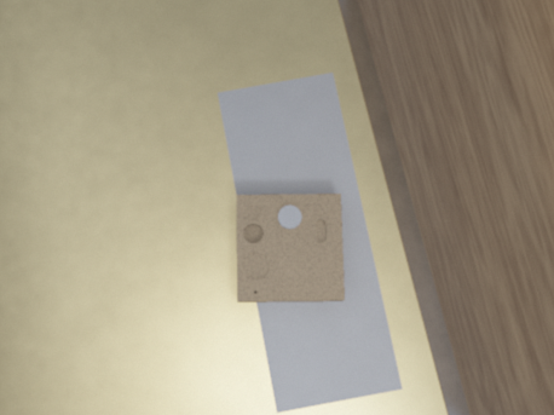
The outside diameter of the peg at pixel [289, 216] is 4.5 cm.
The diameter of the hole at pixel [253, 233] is 3.8 cm.
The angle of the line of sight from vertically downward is 12 deg.
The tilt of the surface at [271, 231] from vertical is 90 deg.
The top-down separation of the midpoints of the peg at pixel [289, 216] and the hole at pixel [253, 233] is 7.6 cm.
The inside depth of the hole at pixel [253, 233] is 1.6 cm.
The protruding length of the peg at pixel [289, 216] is 0.7 cm.
